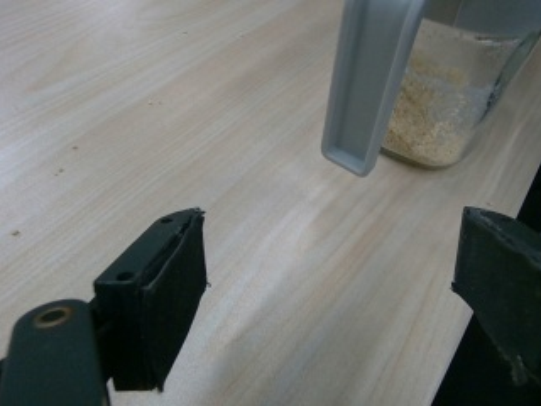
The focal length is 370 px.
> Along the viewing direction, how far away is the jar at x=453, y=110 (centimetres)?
The depth is 14.0 cm.
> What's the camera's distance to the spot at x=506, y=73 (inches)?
Maybe 5.1 in.
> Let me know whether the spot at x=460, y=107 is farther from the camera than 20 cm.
No.
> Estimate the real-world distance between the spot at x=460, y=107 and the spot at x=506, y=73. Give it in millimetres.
Looks like 20 mm.
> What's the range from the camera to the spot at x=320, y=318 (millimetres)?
Roughly 131 mm.
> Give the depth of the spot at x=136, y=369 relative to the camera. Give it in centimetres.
6.9 cm, roughly.
